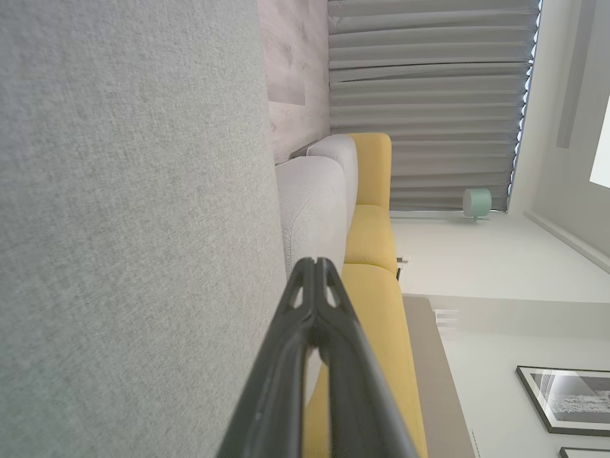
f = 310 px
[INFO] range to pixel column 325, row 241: 34in
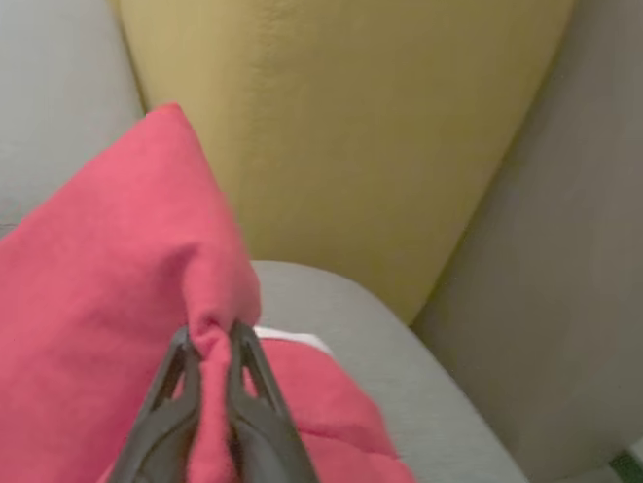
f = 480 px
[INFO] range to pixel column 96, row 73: 27in
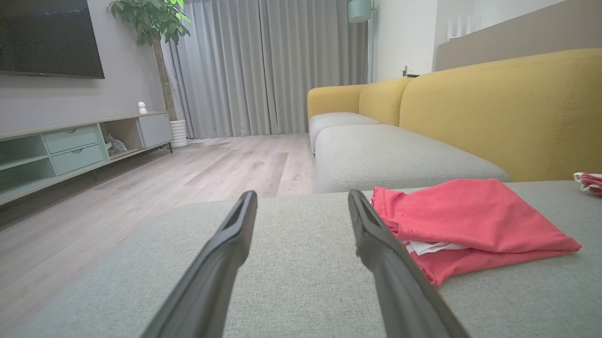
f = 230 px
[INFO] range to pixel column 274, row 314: 8in
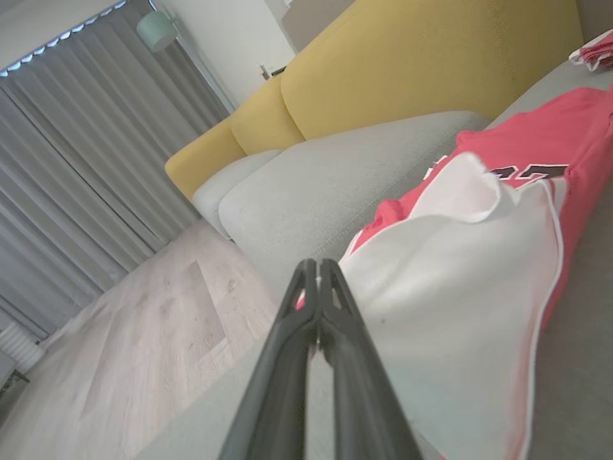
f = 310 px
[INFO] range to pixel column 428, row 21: 28in
